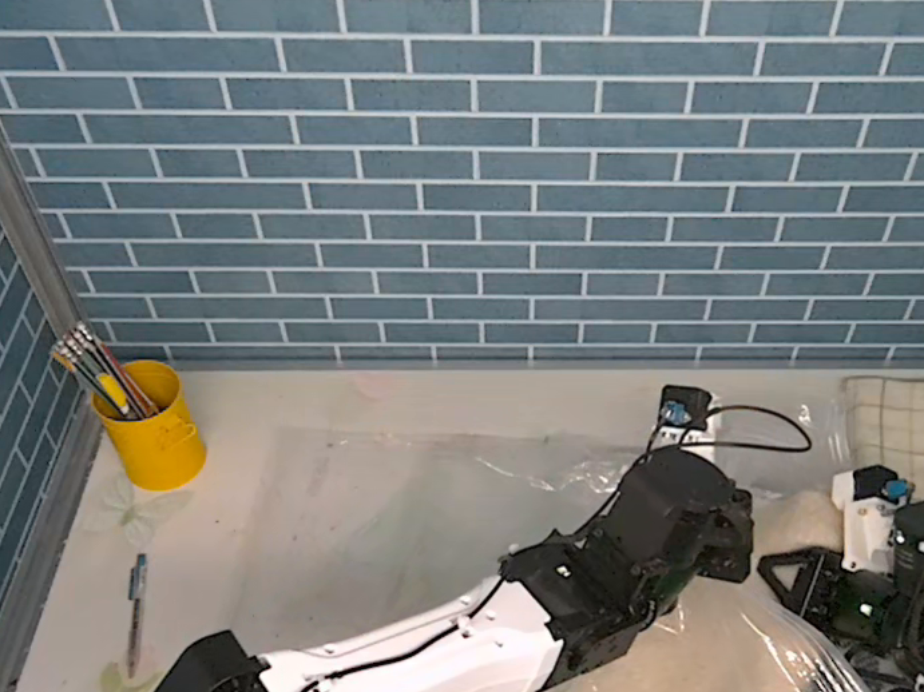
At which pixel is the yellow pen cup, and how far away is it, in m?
(162, 448), 1.054 m
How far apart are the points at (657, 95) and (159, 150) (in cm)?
52.0
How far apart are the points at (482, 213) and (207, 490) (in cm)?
43.8
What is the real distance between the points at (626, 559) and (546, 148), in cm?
55.6
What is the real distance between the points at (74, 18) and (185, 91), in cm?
11.2
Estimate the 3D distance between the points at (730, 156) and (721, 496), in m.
0.545
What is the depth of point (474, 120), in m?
1.003
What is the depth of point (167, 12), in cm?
91.8
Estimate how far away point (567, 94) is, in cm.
98.5
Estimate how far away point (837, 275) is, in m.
1.155
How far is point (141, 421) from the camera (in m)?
1.049
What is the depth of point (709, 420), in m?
0.722
